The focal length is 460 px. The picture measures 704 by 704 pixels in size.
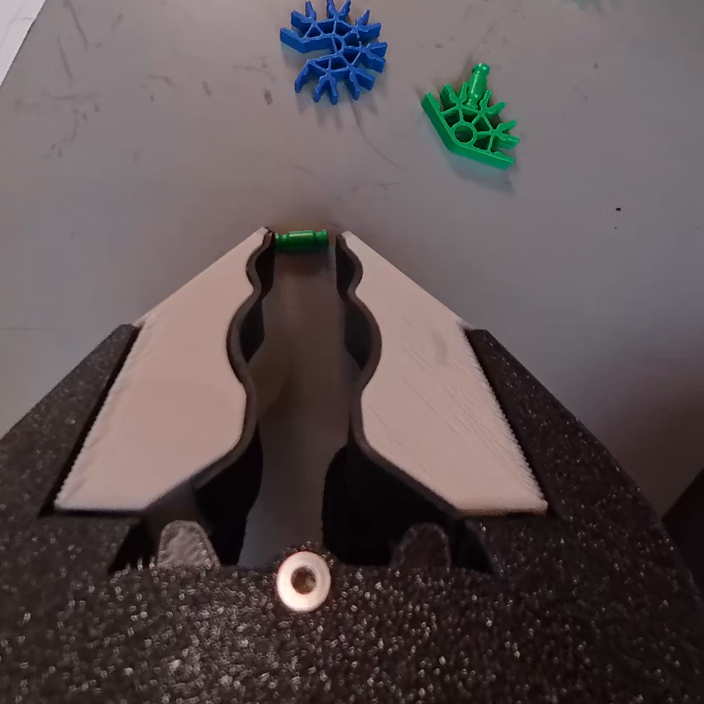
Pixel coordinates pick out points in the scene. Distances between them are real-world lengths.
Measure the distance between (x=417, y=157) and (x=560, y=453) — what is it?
0.12 m

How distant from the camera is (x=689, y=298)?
16.8cm

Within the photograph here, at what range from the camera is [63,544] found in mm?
60

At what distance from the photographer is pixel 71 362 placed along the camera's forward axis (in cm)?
14.0

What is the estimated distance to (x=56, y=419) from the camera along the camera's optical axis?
0.243ft

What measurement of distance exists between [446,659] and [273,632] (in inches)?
0.69

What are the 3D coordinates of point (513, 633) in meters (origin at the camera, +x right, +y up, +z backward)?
(0.016, -0.028, -0.055)

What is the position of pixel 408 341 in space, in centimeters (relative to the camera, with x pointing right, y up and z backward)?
(1.1, 0.4, -9.5)

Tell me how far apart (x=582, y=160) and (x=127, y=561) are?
0.18 meters

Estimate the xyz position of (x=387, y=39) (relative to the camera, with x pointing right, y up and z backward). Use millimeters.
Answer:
(12, 115, -155)

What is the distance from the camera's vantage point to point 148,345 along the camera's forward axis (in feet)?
0.29

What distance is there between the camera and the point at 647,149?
6.57 inches

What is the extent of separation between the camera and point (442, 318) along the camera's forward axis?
0.331 feet

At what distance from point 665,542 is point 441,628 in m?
0.03

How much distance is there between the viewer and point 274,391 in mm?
149

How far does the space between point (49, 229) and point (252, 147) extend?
72mm

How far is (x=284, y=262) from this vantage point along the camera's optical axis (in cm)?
15.0
